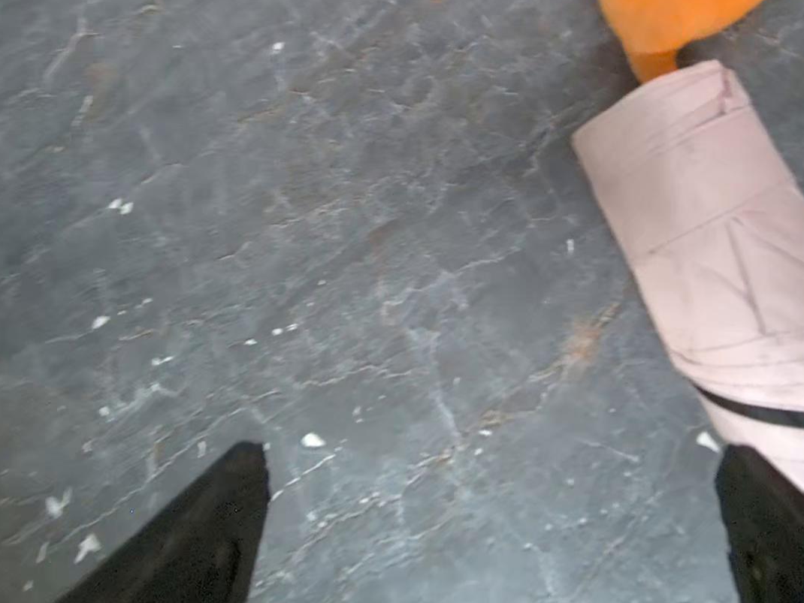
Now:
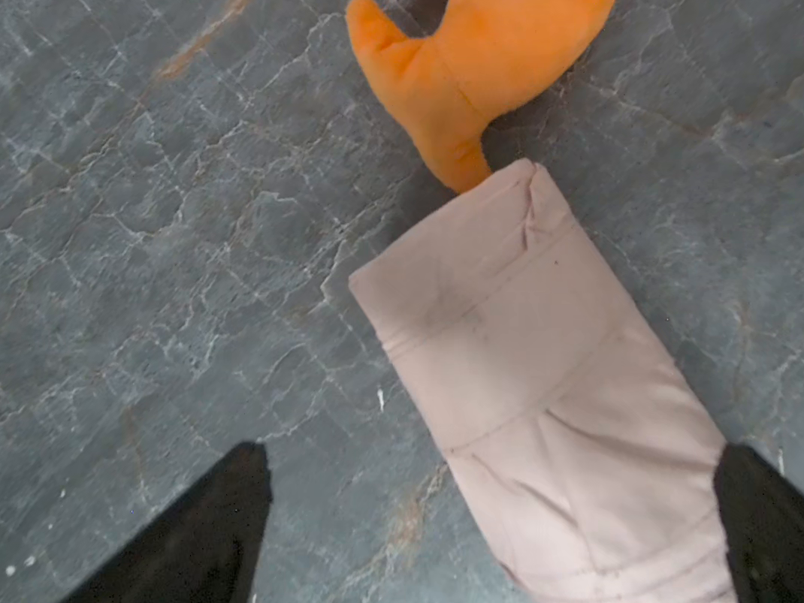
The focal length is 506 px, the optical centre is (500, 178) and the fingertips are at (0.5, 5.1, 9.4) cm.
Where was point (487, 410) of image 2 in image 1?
[688, 215]
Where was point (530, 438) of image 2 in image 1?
[723, 235]
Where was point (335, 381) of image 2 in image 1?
[535, 228]
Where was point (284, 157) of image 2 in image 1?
[512, 63]
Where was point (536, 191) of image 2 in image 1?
[730, 80]
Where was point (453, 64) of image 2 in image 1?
out of view
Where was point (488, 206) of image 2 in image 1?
[693, 82]
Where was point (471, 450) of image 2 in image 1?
[668, 248]
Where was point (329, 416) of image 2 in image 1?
[528, 253]
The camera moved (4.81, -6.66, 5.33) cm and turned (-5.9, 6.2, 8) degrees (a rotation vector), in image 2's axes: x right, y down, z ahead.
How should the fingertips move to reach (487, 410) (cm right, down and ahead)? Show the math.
In image 1: (688, 215)
Lens distortion: small
Without the rotation = (688, 215) rotated by (5.9, -6.2, -8) degrees = (628, 141)
Disparity in y = 141 - 410 = -269 px
Pixels from centre = 141 - 178 = -37 px
Depth = (focal length * move down - pixels from centre * move ahead) / disparity = (506 * (-6.66) - (-37) * 5.33) / (-269) = (-3369.96 - (-197.21)) / (-269) = -3172.75 / (-269) = 11.8 cm
Right of the camera: about -0.3 cm
Down from the camera: about 5.1 cm
From the fingertips = (right, down, depth) - fingertips = (-0.3, 5.1, 11.8) - (0.5, 5.1, 9.4) = (-0.8, 0.0, 2.4) cm
Between the fingers? no
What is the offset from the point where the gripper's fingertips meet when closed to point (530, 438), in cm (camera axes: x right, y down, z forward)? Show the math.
In image 1: (723, 235)
Lens distortion: small
Without the rotation = (723, 235) rotated by (5.9, -6.2, -8) degrees = (662, 155)
Disparity in y = 155 - 438 = -283 px
Pixels from centre = 155 - 178 = -23 px
Depth = (focal length * move down - pixels from centre * move ahead) / disparity = (506 * (-6.66) - (-23) * 5.33) / (-283) = (-3369.96 - (-122.59)) / (-283) = -3247.37 / (-283) = 11.5 cm
Right of the camera: about 0.7 cm
Down from the camera: about 5.5 cm
From the fingertips = (right, down, depth) - fingertips = (0.7, 5.5, 11.5) - (0.5, 5.1, 9.4) = (0.2, 0.4, 2.1) cm
Between the fingers? no
